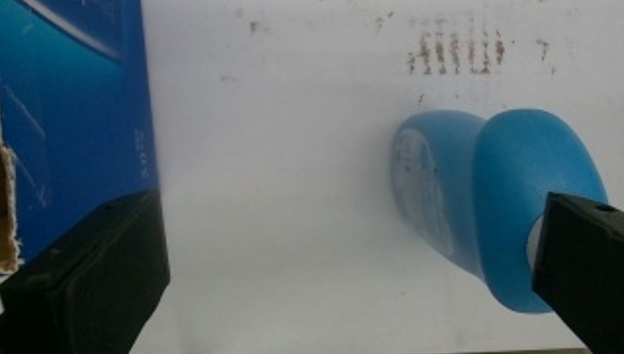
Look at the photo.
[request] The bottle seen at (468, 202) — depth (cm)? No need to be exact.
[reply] 18 cm.
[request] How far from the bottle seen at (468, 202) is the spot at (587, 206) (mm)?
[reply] 90 mm.
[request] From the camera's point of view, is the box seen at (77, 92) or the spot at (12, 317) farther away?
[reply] The box seen at (77, 92).
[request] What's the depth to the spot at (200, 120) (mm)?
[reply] 310 mm.
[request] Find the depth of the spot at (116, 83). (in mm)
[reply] 245 mm.
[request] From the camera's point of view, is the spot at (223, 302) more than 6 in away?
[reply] Yes.
